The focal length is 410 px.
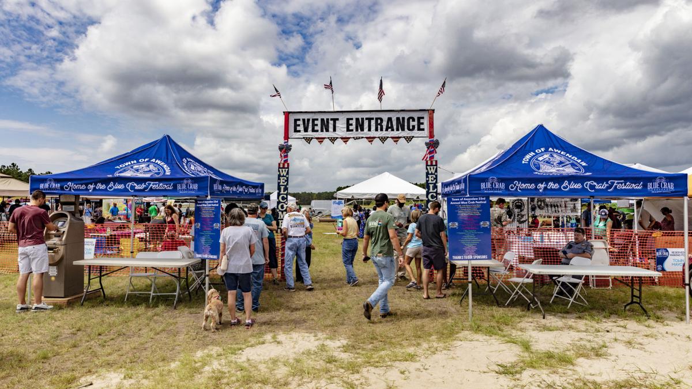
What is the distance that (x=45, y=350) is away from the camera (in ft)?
14.3

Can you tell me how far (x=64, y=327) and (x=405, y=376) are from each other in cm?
439

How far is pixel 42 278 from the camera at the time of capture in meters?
6.02

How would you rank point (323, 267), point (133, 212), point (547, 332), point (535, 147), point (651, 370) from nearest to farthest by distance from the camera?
point (651, 370)
point (547, 332)
point (535, 147)
point (133, 212)
point (323, 267)

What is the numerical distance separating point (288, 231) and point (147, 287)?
113 inches

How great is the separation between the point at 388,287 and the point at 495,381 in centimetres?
204

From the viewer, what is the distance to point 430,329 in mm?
5109

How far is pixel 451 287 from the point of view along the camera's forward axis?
304 inches

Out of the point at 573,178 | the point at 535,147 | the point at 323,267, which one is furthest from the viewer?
the point at 323,267

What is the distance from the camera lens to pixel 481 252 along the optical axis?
569cm

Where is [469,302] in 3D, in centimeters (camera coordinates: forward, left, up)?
(558, -168, -147)

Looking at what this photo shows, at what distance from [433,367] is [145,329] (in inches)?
142

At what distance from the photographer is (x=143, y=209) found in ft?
86.1

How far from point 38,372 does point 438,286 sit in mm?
5332

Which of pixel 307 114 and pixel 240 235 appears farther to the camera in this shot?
pixel 307 114

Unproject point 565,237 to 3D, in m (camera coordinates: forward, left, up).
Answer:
(7.73, -4.13, -0.81)

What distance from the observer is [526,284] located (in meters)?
7.71

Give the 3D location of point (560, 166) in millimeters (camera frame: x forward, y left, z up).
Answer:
(6473, -3379, 446)

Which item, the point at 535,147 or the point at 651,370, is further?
the point at 535,147

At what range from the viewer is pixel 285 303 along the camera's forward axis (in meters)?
6.61

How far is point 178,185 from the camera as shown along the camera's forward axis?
646 cm

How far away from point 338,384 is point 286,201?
19.4 feet
